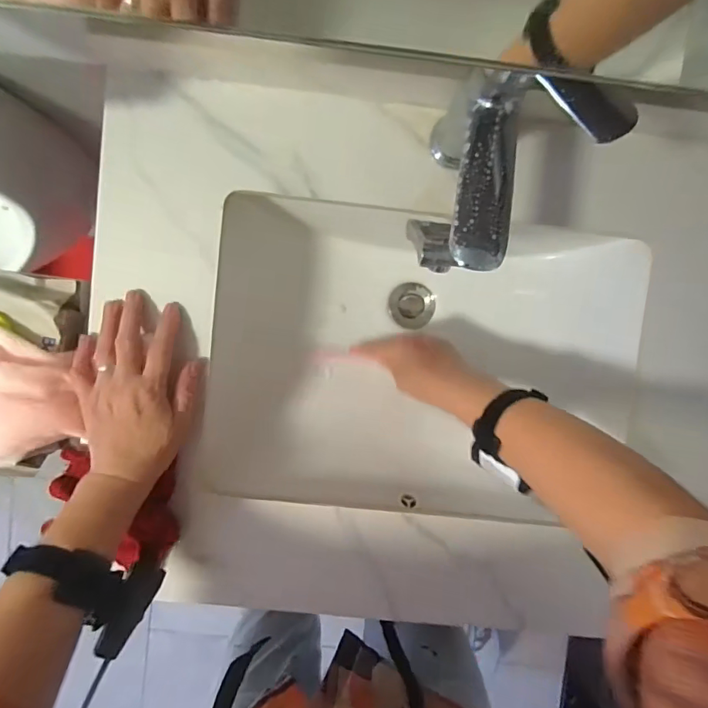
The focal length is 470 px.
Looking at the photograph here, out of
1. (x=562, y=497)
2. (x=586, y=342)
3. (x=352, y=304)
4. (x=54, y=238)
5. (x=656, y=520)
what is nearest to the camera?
(x=656, y=520)

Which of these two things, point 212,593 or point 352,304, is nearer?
point 212,593

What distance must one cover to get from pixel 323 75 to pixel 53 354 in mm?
364

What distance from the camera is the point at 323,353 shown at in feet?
2.005

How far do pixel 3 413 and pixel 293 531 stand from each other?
28.8 cm

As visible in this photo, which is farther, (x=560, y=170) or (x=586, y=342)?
(x=586, y=342)

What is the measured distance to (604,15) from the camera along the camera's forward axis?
1.159 feet

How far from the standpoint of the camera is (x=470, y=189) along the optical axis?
32.7 cm

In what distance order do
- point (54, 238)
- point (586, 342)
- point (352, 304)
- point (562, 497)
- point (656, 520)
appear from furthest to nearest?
point (54, 238) > point (352, 304) > point (586, 342) > point (562, 497) > point (656, 520)

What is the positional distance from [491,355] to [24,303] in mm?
528

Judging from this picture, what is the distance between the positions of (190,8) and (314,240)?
0.836ft

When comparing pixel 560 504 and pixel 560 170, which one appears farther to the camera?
pixel 560 170

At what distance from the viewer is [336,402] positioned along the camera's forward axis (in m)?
0.603

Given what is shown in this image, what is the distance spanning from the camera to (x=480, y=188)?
326 mm

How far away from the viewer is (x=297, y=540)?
484 mm

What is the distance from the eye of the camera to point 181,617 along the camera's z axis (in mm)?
693

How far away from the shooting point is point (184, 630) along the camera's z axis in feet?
2.239

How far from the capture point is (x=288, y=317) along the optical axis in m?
0.597

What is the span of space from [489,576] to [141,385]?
399mm

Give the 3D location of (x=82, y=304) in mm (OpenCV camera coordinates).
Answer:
(-274, -49, 471)

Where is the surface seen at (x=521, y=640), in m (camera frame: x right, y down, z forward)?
(0.447, 0.768, 1.249)

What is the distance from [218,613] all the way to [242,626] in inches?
1.67

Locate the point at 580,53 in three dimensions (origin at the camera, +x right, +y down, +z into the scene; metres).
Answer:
(0.185, -0.245, 0.380)
